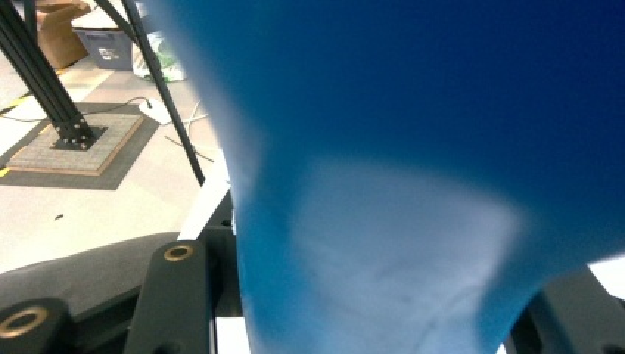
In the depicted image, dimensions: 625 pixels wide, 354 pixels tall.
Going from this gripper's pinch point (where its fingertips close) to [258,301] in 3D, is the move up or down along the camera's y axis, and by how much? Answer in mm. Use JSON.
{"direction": "down", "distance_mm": 23}

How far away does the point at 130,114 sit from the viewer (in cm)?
162.3

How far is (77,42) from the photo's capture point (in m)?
2.032

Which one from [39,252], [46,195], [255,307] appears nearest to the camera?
[255,307]

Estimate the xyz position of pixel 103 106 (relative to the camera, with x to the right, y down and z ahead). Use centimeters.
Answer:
(-109.8, -36.6, 167.8)

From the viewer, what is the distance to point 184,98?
1.829 metres

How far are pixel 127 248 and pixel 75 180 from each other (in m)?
1.226

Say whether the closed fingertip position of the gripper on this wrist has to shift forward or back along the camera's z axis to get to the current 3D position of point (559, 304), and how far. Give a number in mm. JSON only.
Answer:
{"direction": "back", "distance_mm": 55}

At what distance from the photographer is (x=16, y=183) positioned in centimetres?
132.0

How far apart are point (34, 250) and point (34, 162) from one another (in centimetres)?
47.8

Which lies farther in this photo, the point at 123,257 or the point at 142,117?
the point at 142,117

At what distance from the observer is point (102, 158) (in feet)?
4.506

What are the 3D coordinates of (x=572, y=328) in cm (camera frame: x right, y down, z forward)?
(4.4, 2.5, 5.3)

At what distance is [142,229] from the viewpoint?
1.148 meters

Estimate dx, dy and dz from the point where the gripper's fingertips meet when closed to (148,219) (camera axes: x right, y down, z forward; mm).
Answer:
(-615, 151, 1067)

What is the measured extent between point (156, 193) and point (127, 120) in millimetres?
556

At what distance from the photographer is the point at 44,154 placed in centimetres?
140.6

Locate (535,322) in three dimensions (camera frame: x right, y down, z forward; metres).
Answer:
(0.043, 0.028, 0.061)

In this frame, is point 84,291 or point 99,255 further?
point 99,255

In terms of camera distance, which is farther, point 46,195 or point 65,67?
point 65,67

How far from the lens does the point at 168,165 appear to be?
139.0cm

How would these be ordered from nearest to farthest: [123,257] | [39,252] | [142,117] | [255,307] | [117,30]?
1. [255,307]
2. [123,257]
3. [39,252]
4. [142,117]
5. [117,30]

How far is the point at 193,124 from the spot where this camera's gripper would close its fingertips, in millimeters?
1647

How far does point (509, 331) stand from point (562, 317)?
18mm

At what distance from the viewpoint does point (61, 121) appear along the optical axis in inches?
54.28

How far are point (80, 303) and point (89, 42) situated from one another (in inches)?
84.12
